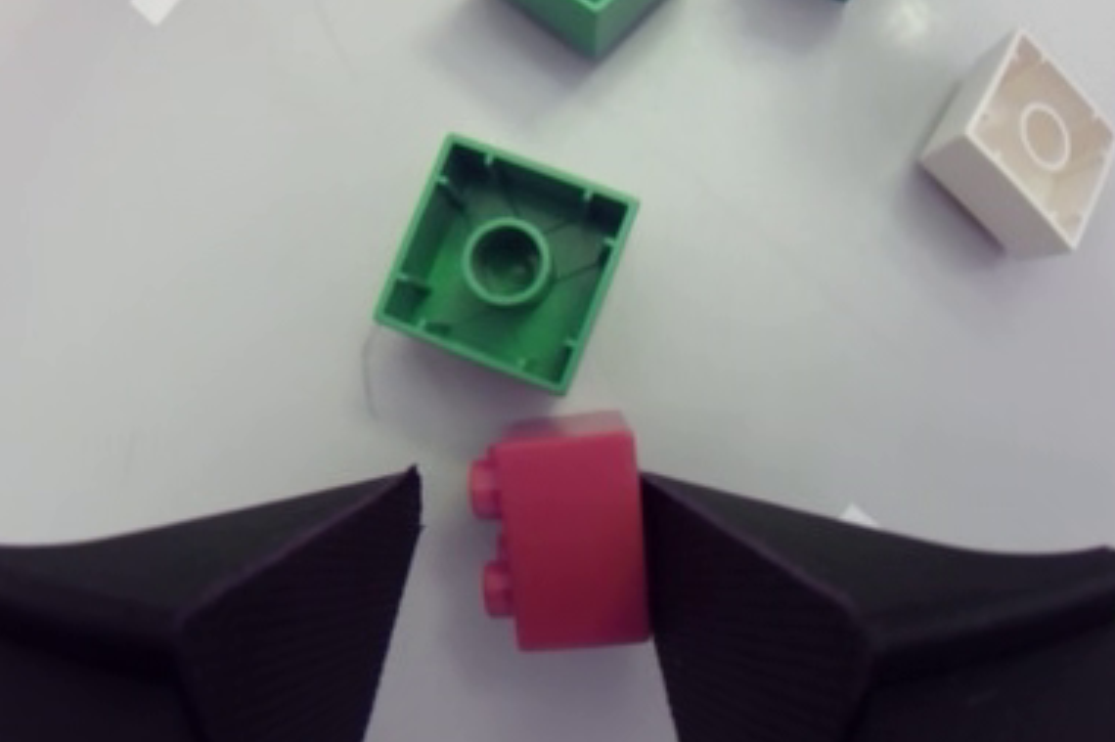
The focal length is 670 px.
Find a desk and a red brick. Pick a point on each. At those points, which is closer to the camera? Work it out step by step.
Desk: pixel (22, 303), depth ~ 13.2 cm
Red brick: pixel (564, 538), depth ~ 8.7 cm
Depths: 8.7 < 13.2
Closer to the camera: red brick
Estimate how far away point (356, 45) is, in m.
0.127
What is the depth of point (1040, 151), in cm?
9.3
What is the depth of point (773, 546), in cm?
5.5
